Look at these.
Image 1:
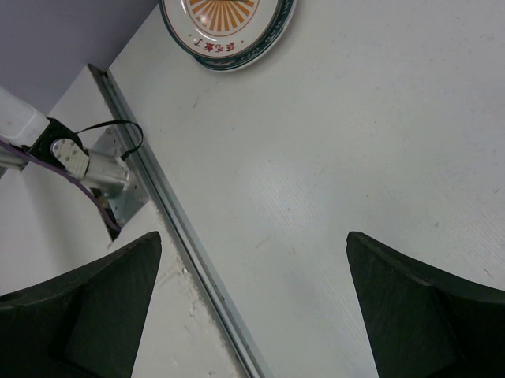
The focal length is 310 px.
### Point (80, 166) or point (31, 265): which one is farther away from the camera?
point (31, 265)

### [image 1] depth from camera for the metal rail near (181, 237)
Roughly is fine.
approximately 19 in

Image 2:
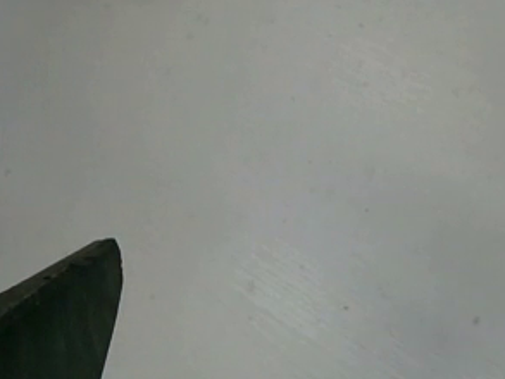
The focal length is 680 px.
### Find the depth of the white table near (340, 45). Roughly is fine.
approximately 16 in

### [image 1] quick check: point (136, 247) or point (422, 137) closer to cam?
point (136, 247)

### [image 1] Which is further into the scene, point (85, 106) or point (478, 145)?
point (85, 106)

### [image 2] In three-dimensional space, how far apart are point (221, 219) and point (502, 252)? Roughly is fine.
approximately 7 in

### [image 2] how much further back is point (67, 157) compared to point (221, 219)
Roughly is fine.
approximately 3 in

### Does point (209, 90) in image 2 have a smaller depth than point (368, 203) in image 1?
no

